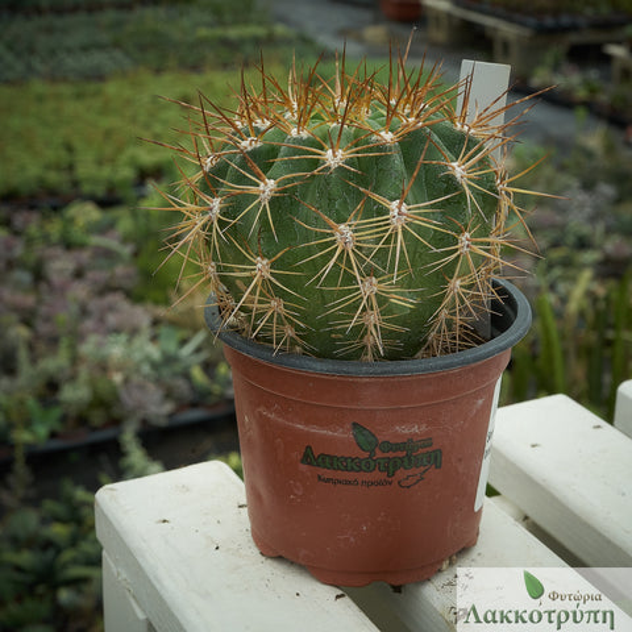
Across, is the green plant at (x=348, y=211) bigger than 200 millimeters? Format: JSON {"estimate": false}
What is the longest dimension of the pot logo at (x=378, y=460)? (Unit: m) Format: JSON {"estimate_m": 0.061}
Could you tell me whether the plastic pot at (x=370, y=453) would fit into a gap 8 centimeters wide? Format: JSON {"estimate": false}
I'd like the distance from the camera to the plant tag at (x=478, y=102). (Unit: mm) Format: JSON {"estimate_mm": 606}
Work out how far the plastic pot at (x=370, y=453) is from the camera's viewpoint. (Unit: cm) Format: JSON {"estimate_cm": 56.5}
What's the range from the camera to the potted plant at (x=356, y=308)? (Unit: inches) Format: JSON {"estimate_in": 21.5}
